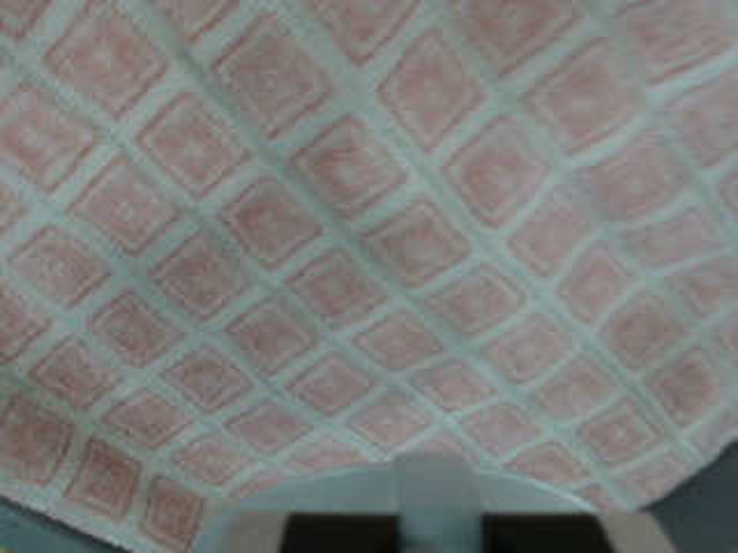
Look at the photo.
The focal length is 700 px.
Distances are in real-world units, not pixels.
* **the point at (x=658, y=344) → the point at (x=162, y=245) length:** 13 cm
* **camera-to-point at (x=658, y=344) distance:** 18 cm
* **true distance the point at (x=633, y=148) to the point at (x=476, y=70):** 4 cm
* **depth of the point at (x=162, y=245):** 16 cm
